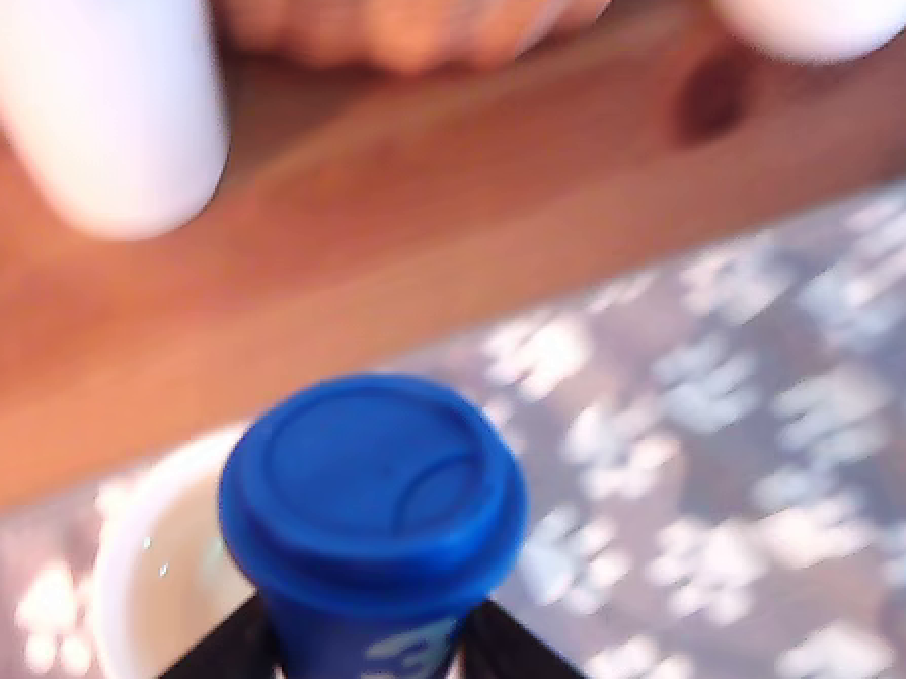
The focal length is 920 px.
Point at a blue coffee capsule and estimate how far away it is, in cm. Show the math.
Pixel: (373, 546)
Edges: (263, 599), (523, 480)
Span in pixels = √((523 − 263)² + (599 − 480)²) = 286 px
Physical span ≈ 3.0 cm
Distance = focal length × physical span ÷ span in pixels = 920 × 3.0 ÷ 286 = 9.7 cm
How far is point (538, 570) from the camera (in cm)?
30.6
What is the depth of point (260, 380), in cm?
32.6
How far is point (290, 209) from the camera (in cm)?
34.7
